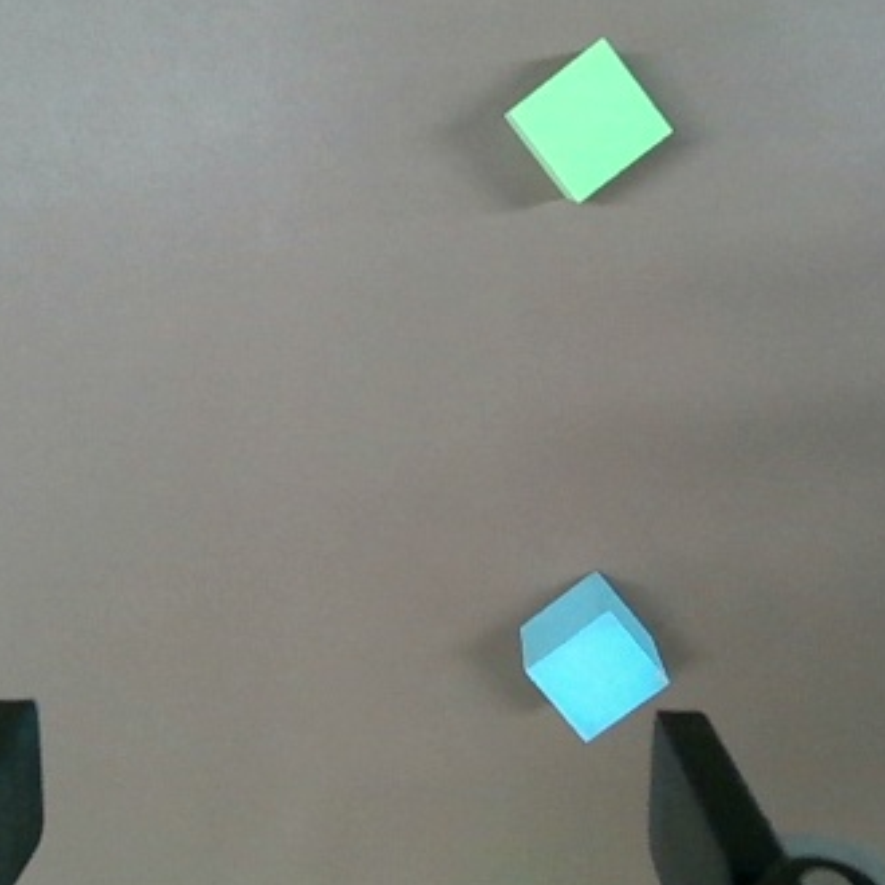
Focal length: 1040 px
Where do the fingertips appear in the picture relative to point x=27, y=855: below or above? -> above
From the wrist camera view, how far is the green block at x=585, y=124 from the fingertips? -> 43.0 centimeters
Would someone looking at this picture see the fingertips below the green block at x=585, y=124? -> yes
